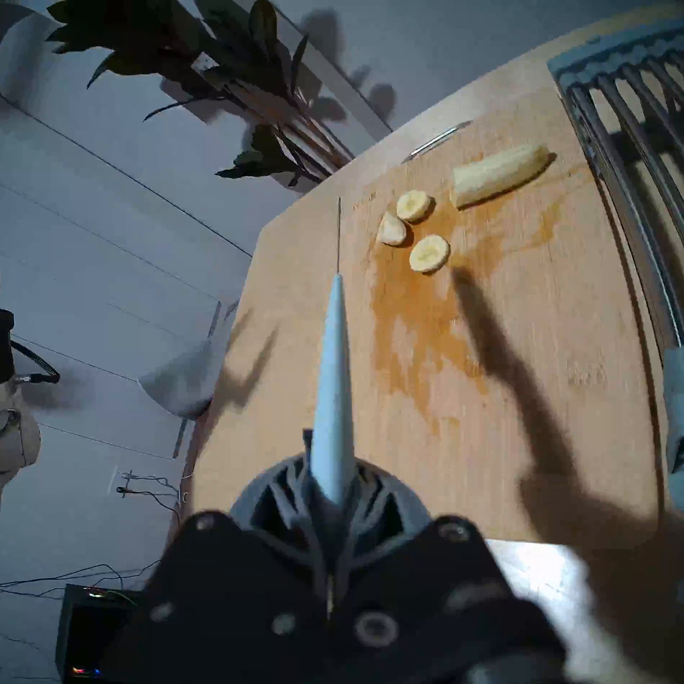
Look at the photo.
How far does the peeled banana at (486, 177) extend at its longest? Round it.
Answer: The longest measurement of the peeled banana at (486, 177) is around 8 centimeters.
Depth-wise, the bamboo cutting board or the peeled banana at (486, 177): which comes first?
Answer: Between the bamboo cutting board and the peeled banana at (486, 177), the one that comes first in depth is the bamboo cutting board.
